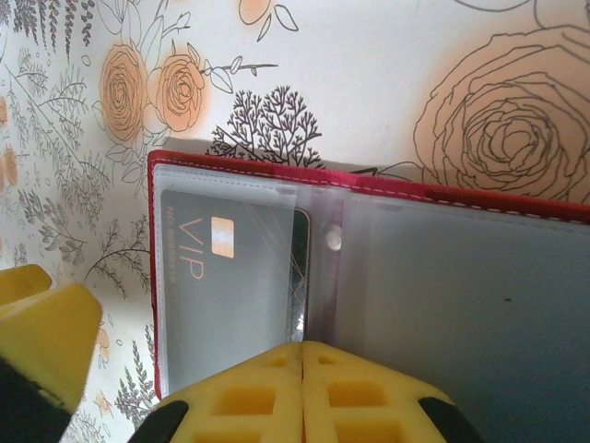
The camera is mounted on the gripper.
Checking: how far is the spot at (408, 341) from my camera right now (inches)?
3.2 inches
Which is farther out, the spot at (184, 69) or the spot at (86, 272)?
The spot at (86, 272)
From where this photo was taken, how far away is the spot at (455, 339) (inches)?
2.9 inches
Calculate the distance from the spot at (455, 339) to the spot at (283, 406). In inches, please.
1.5 inches
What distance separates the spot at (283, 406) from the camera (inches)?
2.4 inches
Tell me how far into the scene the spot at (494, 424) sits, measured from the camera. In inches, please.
2.9 inches
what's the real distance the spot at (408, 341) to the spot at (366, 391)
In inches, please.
0.7 inches
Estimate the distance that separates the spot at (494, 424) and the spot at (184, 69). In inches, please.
5.2 inches
